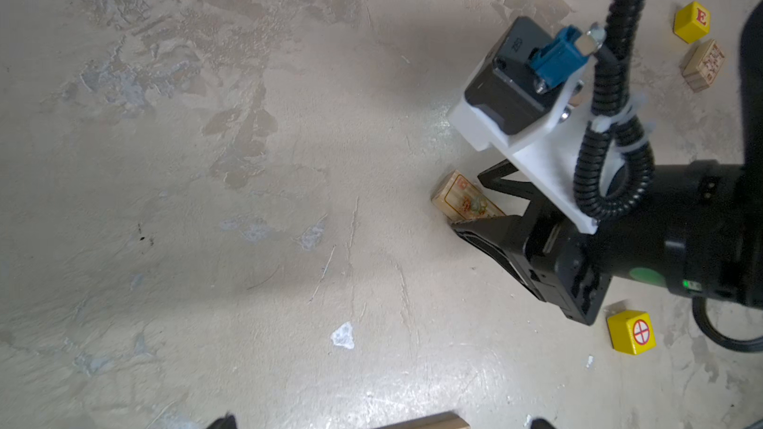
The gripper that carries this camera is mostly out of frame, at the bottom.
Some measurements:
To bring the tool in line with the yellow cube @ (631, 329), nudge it right.
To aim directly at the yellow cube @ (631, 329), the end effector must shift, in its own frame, down.
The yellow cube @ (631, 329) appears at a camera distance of 279 millimetres.
